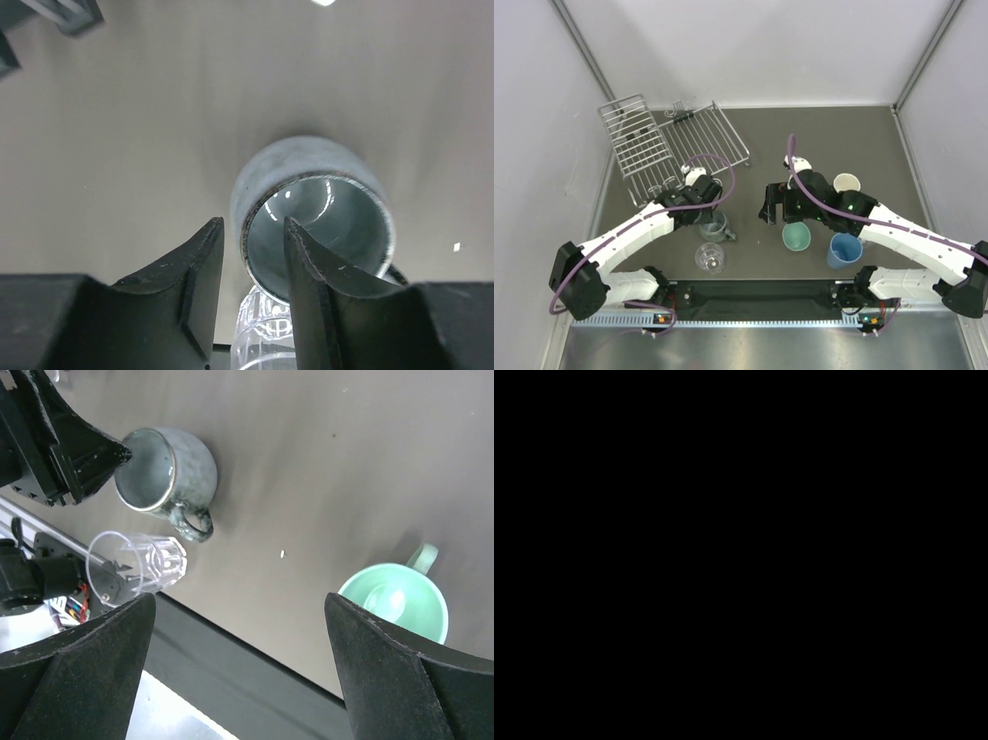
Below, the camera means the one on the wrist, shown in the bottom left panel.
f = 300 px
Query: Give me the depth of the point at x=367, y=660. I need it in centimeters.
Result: 10
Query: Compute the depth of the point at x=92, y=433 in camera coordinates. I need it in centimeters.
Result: 24
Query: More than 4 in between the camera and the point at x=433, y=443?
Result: Yes.
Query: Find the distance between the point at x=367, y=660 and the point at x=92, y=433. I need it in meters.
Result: 0.26
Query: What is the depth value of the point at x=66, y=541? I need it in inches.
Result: 19
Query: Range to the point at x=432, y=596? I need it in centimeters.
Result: 23
